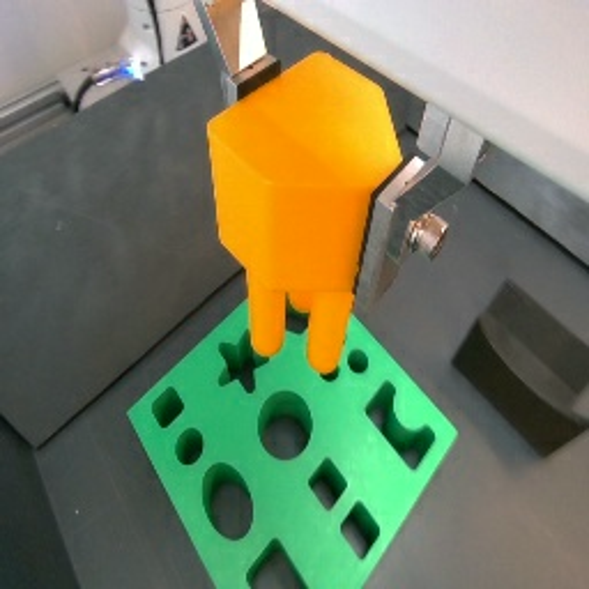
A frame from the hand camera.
how far is it point (226,408) to point (176,226) In the real scene, point (226,408) and point (176,226) are separated by 7.3 inches, point to point.
Range to point (102,286)? As far as I can tell, point (102,286) is 15.9 inches from the camera.
Estimate depth: point (574,468). Seen from the camera, point (574,468) lies at a depth of 14.9 inches.
Who's farther from the camera here, point (226,408) or point (316,353)? Comparing point (316,353) and point (226,408), the more distant object is point (226,408).
Point (31,327): more than 8 inches from the lens or not? yes
Less than 24 inches from the camera: is that where point (176,226) is? yes
